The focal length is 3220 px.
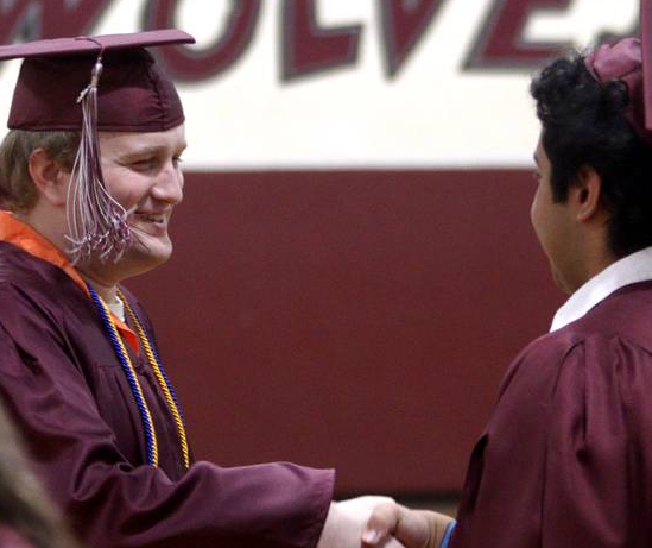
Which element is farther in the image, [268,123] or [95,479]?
[268,123]

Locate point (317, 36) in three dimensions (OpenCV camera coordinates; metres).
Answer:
(-0.04, -1.04, 14.04)

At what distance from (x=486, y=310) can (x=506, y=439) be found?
9424 mm

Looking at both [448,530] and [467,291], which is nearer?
[448,530]

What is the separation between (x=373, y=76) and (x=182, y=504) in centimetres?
931

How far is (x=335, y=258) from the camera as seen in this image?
13492mm

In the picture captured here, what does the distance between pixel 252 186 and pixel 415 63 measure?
122 centimetres

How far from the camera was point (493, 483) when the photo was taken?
170 inches

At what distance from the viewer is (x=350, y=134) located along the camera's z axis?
559 inches

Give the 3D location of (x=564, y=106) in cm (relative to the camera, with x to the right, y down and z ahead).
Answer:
(33, -23, 444)

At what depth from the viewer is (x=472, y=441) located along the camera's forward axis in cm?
1375

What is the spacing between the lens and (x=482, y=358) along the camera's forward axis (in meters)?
13.7

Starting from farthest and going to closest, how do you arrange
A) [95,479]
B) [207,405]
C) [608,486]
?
[207,405], [95,479], [608,486]

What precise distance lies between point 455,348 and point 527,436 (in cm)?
945

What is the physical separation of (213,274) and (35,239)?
785 centimetres

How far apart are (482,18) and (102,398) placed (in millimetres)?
9147

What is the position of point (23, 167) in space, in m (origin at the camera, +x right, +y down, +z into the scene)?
(-0.52, -0.18, 5.53)

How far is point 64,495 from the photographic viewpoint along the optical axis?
195 inches

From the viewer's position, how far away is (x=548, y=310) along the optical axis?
13719mm

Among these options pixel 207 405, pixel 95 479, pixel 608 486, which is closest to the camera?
pixel 608 486

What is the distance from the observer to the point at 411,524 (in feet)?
18.1

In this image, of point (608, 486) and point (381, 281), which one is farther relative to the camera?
point (381, 281)

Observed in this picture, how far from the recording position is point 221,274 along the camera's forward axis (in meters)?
13.4
